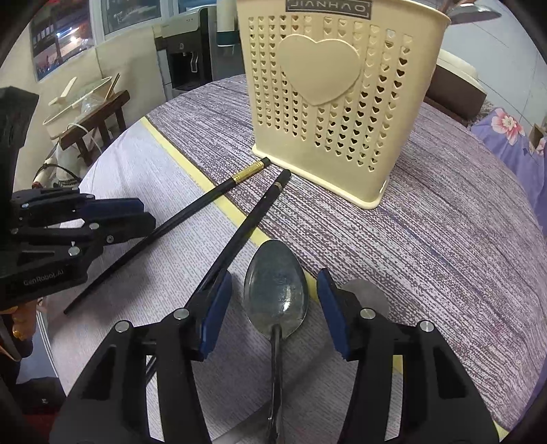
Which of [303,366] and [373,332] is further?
[303,366]

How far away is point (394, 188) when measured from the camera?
17.6 centimetres

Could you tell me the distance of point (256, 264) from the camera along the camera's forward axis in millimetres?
112

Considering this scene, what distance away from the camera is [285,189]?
0.172m

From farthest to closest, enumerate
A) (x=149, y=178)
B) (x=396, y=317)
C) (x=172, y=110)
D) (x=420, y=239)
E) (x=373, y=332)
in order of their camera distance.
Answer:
1. (x=172, y=110)
2. (x=149, y=178)
3. (x=420, y=239)
4. (x=396, y=317)
5. (x=373, y=332)

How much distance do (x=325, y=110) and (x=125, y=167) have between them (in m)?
0.227

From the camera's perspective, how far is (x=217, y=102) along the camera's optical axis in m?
0.296

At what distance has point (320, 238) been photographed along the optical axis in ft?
0.473

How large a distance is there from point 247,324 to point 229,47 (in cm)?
91.1

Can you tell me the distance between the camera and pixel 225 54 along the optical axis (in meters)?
0.649

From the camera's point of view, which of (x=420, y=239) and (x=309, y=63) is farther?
(x=420, y=239)

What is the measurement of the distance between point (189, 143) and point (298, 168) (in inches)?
5.28

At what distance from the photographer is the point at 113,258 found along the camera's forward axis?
13.1cm

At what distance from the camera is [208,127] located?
0.241 metres

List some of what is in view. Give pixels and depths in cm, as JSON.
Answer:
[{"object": "metal spoon", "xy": [276, 293], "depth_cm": 10.5}]

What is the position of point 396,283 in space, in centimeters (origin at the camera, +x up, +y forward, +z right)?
(-4.3, 12.1, 8.3)

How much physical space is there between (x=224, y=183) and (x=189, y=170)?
0.160 ft

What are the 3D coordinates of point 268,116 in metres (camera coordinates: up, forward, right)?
(0.087, 0.162, -0.005)
